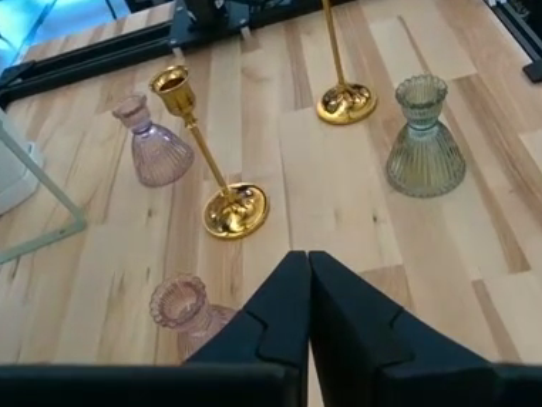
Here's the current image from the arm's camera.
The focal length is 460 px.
- Along the viewing direction, how far away is the surface at (67, 145)? No need to be exact.
- ~26 inches
- What distance separates the surface at (93, 120) from the camera? No need to be exact.
- ~27 inches
- How far does the camera sit from the surface at (426, 155)? No need to be exact.
- ~16 inches
- So how far away from us is the surface at (88, 254) in this picture? No need to be exact.
- ~19 inches
- I want to know how far the surface at (508, 147) is from the camera. No need to be exact.
- ~17 inches
